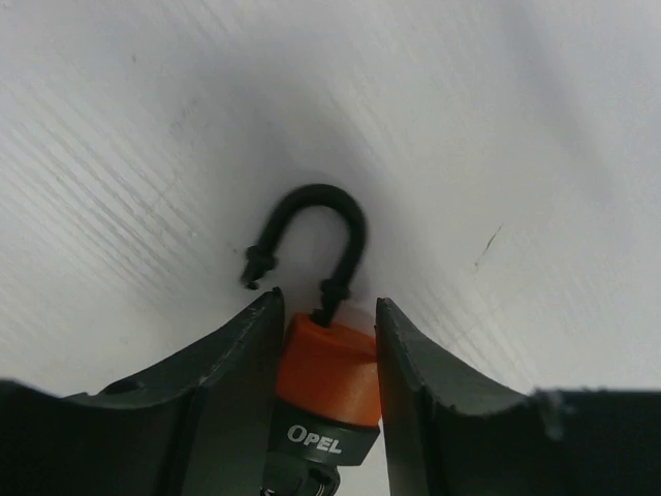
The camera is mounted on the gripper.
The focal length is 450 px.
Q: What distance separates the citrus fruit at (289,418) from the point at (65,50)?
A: not found
Q: distance from camera to the point at (54,81)?
A: ~4.7 inches
